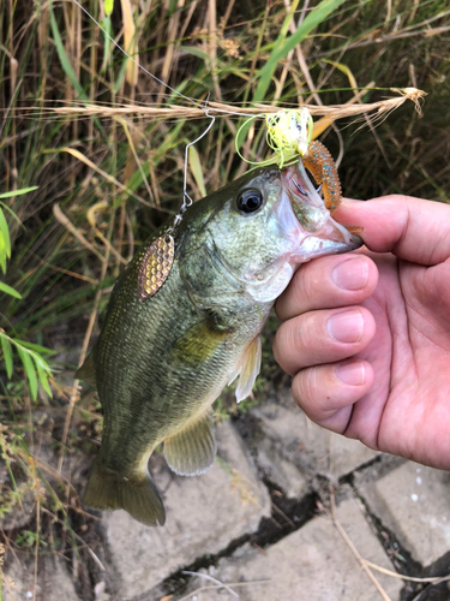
Range to the point at <159, 356>? No need to be exact. Answer in a sentence. Answer: Its depth is about 0.36m.
Find the distance between the dry straw at <256, 109> and the green leaf at <64, 55>. No need to be exact. Tell me briefly. Answer: Looks like 0.21m.
At what distance from the camera does the point at <317, 290> appear? No need to be exact. Answer in a sentence. Answer: The point at <317, 290> sits about 0.33m away.
Please report the distance between the lens and the green leaf at <64, 55>. No need to be exact. Tell me briefly. Answer: Maybe 0.41m.
